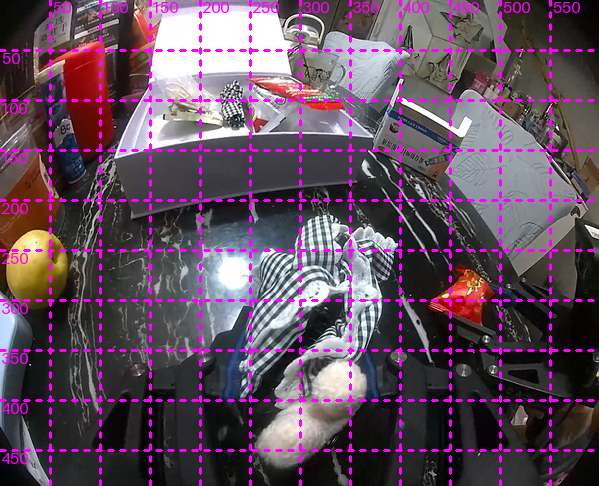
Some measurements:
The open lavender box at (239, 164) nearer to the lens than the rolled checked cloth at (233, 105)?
yes

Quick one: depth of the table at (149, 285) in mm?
about 128 millimetres

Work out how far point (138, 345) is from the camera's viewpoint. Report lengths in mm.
about 104 millimetres

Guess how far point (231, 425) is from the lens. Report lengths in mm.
about 94 millimetres

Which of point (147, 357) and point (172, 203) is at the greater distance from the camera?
point (172, 203)

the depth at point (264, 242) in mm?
about 168 millimetres

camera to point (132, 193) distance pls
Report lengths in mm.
about 135 millimetres

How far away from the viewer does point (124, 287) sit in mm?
about 121 millimetres

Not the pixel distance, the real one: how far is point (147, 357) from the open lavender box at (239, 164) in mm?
about 148 millimetres

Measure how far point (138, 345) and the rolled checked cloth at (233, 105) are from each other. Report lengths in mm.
about 282 millimetres

